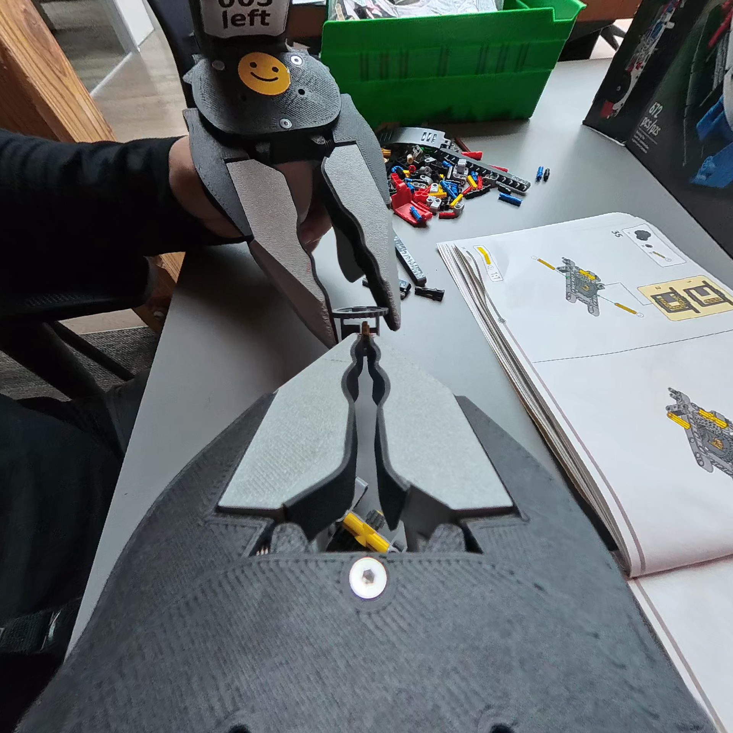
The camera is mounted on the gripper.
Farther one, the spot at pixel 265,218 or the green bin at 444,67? green bin at 444,67
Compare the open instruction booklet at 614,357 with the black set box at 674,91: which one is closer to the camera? open instruction booklet
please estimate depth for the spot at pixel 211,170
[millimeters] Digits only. 145
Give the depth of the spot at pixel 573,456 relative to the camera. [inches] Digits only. 6.7
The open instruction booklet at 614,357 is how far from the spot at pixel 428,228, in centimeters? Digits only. 19.4
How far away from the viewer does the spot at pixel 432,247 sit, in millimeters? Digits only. 290
